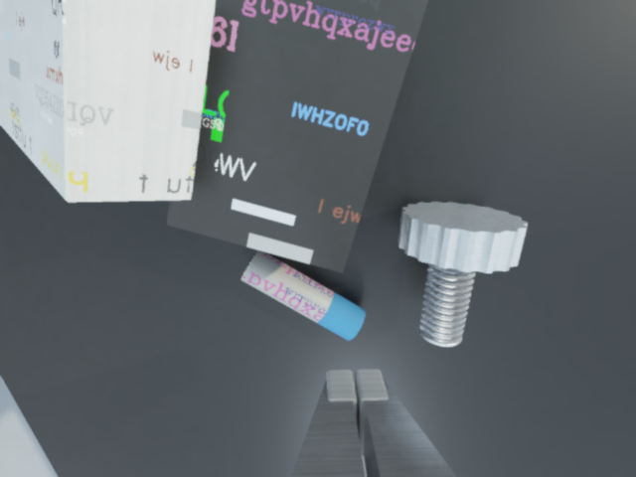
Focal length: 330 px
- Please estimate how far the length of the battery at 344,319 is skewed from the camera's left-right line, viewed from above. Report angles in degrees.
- 31 deg
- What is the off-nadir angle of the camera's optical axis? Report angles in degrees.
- 20 deg
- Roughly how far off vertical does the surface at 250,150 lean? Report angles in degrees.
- 90 deg
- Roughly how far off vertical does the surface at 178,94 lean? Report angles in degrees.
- 36 deg
